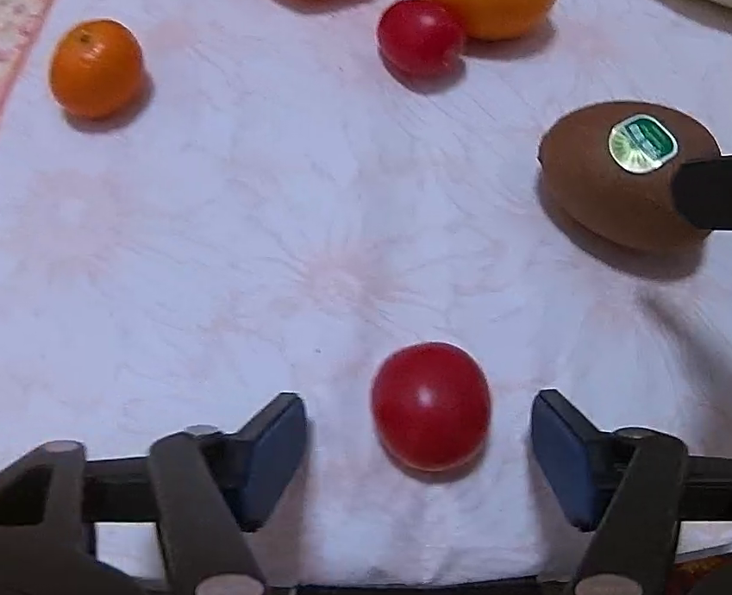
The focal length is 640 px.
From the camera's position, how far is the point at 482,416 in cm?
15.2

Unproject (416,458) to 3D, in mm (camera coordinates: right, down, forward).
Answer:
(12, 39, 151)

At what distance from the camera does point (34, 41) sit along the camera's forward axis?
0.24 metres

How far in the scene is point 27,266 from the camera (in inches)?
7.65

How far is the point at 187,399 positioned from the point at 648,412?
0.442ft

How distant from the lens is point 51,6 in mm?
256

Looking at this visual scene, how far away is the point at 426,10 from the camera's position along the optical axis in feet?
0.72

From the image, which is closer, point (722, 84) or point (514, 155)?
point (514, 155)

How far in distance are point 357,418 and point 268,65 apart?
14.2 cm

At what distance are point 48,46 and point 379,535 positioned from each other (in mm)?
237

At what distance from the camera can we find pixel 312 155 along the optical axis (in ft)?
0.71

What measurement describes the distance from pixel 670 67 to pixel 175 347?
0.767ft

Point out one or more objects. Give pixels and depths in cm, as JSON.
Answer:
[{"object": "small red fruit", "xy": [431, 406], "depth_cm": 14.7}]

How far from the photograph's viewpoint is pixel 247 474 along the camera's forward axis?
115mm

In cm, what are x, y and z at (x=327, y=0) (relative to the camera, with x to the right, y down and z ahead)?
(-1.9, -12.8, 25.8)

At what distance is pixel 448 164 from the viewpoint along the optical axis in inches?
8.61

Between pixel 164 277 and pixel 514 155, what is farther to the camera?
pixel 514 155

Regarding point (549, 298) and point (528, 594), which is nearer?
point (528, 594)
